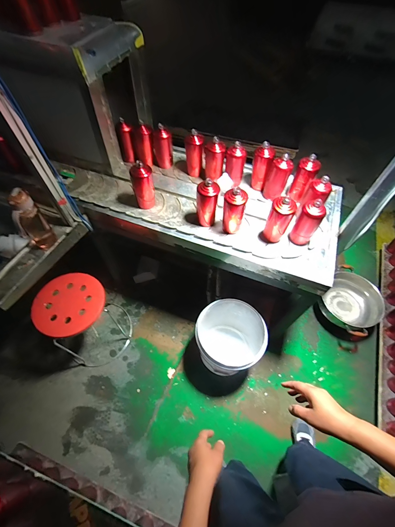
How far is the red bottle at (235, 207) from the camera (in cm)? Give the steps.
Opposite edges: (238, 186), (226, 233)
Real size ≈ 18.0 cm
Size in the image = √((238 − 226)² + (233 − 186)²) = 49 px
Focal length ≈ 250 px
Depth = focal length × real size / size in the image = 250 × 18.0 / 49 = 91.8 cm
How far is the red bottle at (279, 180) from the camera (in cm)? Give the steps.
Opposite edges: (287, 153), (268, 199)
Real size ≈ 20.4 cm
Size in the image = √((287 − 268)² + (199 − 153)²) = 50 px
Depth = focal length × real size / size in the image = 250 × 20.4 / 50 = 102.0 cm
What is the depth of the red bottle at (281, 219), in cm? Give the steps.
Opposite edges: (288, 196), (272, 243)
Real size ≈ 17.7 cm
Size in the image = √((288 − 272)² + (243 − 196)²) = 50 px
Depth = focal length × real size / size in the image = 250 × 17.7 / 50 = 88.5 cm
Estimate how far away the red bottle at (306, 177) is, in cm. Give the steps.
Opposite edges: (316, 155), (290, 197)
Real size ≈ 20.0 cm
Size in the image = √((316 − 290)² + (197 − 155)²) = 49 px
Depth = focal length × real size / size in the image = 250 × 20.0 / 49 = 102.0 cm
